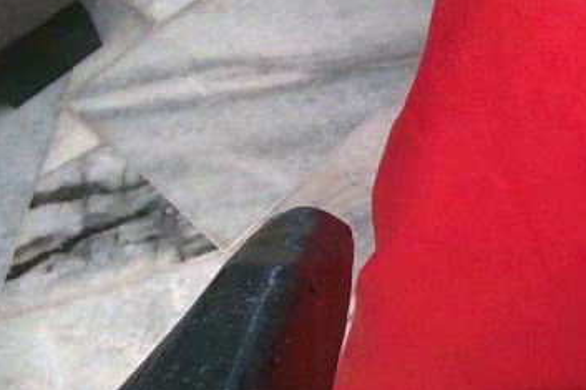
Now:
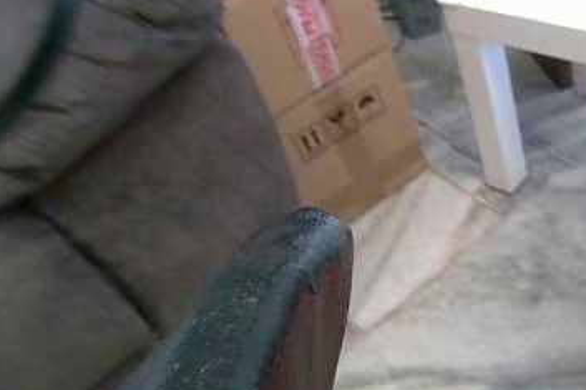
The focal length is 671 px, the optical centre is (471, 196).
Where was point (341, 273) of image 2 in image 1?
on the gripper
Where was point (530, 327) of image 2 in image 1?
[355, 12]
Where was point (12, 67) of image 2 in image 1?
out of view
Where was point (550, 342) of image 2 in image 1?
[377, 27]
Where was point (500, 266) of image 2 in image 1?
out of view
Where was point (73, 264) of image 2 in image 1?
out of view
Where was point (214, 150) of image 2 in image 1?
out of view
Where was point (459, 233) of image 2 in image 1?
out of view
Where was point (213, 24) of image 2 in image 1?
out of view
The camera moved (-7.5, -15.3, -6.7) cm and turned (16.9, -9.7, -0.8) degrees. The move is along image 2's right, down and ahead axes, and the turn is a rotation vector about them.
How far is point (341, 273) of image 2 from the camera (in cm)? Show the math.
Match in image 1: it moves with the camera, so can't triangulate
Depth by eye ≈ 9.5 cm
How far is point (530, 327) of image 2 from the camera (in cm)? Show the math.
Match in image 1: (355, 12)
Lens distortion: small
Without the rotation = (355, 12) rotated by (-16.9, 9.7, 0.8) degrees = (474, 215)
Disparity in y = 215 − 327 = -112 px
Pixels from centre = 215 − 196 = 19 px
Depth = (focal length × move down − pixels from centre × move ahead) ÷ disparity = (671 × (-15.3) − 19 × (-6.7)) ÷ (-112) = (-10266.3 − (-127.3)) ÷ (-112) = -10139 ÷ (-112) = 90.5 cm
